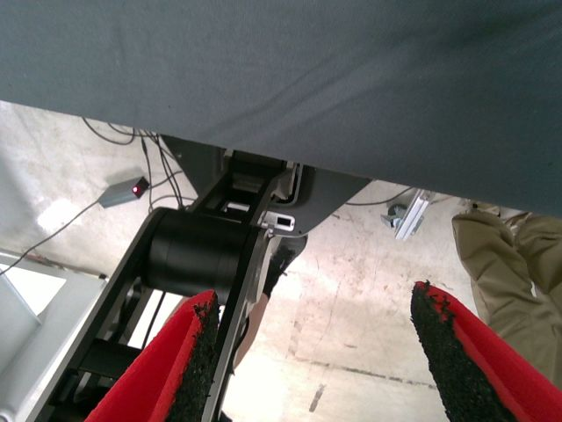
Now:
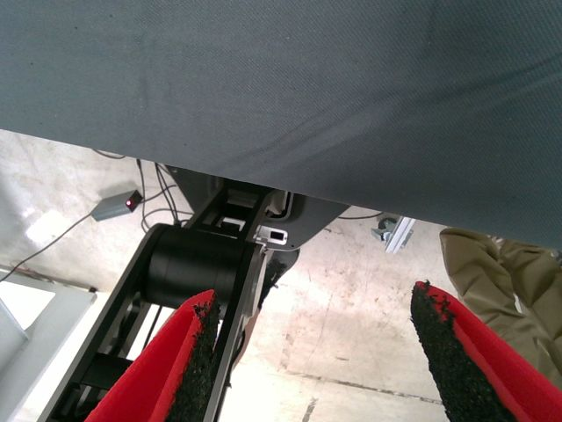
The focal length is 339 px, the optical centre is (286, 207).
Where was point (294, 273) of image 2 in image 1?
[302, 260]
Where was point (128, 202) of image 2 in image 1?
[135, 189]
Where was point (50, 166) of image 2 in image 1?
[57, 153]
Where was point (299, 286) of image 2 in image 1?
[307, 273]
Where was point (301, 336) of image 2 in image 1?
[309, 323]
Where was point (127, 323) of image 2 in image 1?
[128, 309]
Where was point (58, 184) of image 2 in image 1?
[65, 171]
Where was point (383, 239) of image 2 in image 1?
[393, 226]
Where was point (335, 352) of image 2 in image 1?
[343, 339]
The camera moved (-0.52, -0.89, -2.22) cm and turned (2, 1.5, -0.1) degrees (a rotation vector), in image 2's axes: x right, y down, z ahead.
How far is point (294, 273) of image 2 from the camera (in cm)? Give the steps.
Same point in image 1: (302, 260)
Lens distortion: small
Without the rotation = (302, 260) rotated by (-2, -1.5, 0.1) degrees = (293, 272)
Shift in x = 293 - 294 = -1 px, too small to triangulate
Estimated depth ≈ 159.6 cm
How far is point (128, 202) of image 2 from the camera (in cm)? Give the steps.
Same point in image 1: (135, 189)
Lens distortion: small
Without the rotation = (135, 189) rotated by (-2, -1.5, 0.1) degrees = (124, 200)
Shift in x = 124 - 128 = -4 px, too small to triangulate
Estimated depth ≈ 138.8 cm
